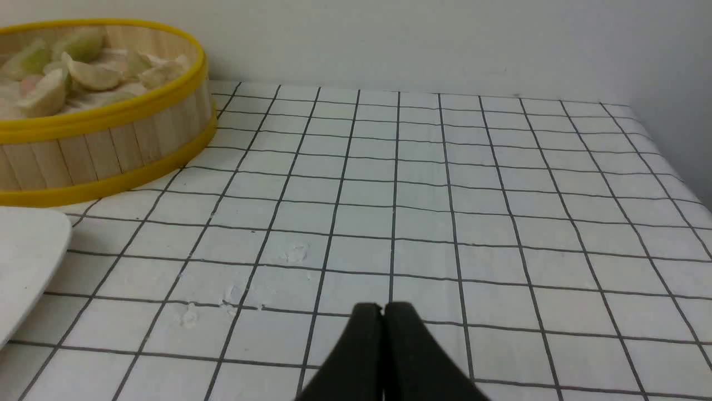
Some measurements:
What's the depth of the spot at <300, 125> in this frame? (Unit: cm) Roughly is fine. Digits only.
52
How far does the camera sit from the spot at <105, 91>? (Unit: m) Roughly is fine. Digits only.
0.46
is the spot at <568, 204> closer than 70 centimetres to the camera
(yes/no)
Yes
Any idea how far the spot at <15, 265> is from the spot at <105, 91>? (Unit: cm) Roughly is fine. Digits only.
20
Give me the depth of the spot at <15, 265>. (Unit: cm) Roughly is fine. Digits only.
31
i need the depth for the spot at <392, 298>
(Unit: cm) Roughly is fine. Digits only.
32
